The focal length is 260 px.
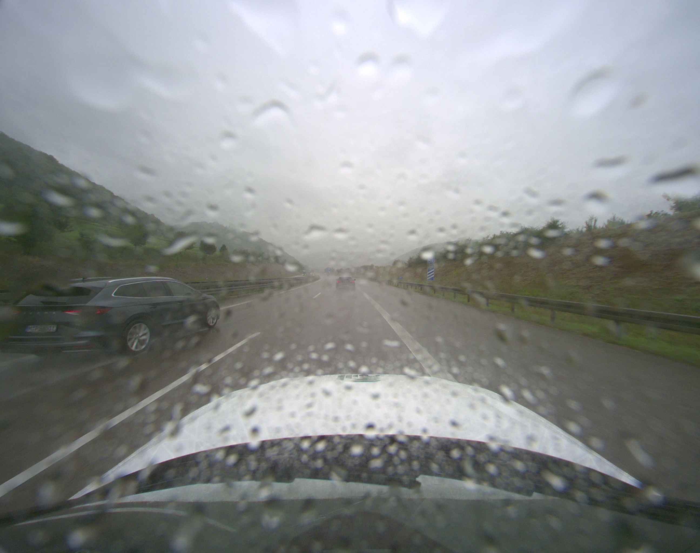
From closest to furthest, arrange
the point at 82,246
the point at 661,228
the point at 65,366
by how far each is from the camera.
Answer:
the point at 65,366 < the point at 661,228 < the point at 82,246

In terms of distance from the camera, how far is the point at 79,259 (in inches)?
1428

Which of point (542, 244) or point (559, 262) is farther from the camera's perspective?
point (542, 244)

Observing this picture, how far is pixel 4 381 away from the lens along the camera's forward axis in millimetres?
3216

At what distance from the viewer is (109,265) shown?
131 feet

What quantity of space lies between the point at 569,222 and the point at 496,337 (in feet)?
65.7

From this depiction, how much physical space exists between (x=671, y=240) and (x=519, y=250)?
1261 centimetres

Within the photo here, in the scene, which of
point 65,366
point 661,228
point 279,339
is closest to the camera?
point 65,366

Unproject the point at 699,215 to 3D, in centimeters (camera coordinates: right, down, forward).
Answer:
(1615, -276, 1228)

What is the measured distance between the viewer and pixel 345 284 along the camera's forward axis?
23382 mm

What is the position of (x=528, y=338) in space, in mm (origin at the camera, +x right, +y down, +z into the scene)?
(3989, 1433, 6019)

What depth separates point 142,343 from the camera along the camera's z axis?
5634mm

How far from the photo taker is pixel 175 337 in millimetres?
6568

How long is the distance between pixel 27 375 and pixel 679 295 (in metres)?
15.3

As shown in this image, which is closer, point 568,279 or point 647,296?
point 647,296

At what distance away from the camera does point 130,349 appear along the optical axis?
17.3 ft

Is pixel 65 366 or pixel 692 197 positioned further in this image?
pixel 692 197

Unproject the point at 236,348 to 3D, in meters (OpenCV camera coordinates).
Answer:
(-2.55, 1.55, 5.62)

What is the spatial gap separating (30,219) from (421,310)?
144 feet

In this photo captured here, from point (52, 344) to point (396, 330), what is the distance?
6.56m

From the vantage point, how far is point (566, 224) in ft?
66.3

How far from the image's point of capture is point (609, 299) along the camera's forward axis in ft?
33.0

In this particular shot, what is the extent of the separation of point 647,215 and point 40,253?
6129cm
